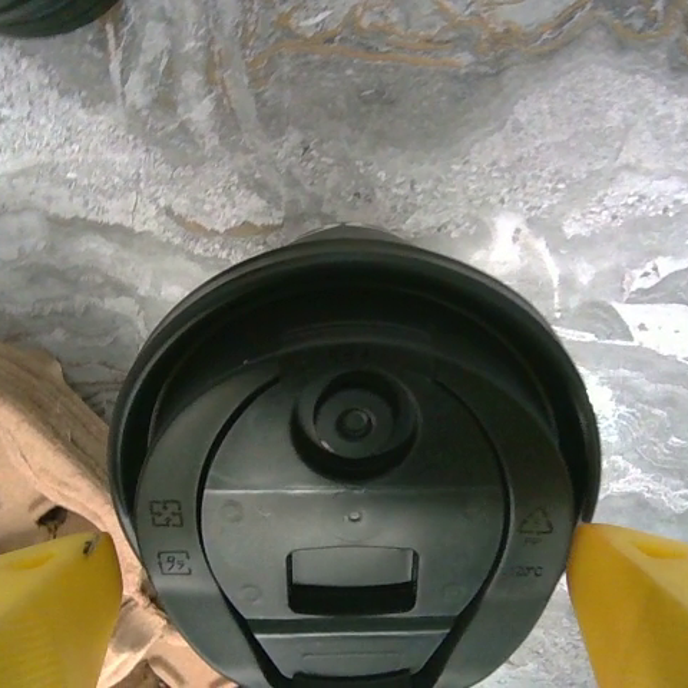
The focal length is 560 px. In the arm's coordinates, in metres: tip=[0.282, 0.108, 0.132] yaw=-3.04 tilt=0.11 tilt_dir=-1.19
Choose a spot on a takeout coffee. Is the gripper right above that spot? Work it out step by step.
Takeout coffee: pixel (351, 516)
Going straight down, the gripper lands at: (345, 556)
Offset right in the image: about 0.001 m
Offset up in the image: about 0.011 m
Image right, in the arm's axes = (cos(yaw), sin(yaw)) = (cos(-3.04), sin(-3.04)) = (-0.995, -0.101)
Image up, in the arm's axes = (-sin(yaw), cos(yaw)) = (0.101, -0.995)
Move = offset right * image right + offset up * image up = 0.001 * (-0.995, -0.101) + 0.011 * (0.101, -0.995) = (0.000, -0.011) m
New position = tip + move = (0.282, 0.108) + (0.000, -0.011) = (0.282, 0.097) m
Length of the move = sqrt(0.000^2 + (-0.011)^2) = 0.011 m
Lined up (within 0.02 m)? 0.011 < 0.02, so yes
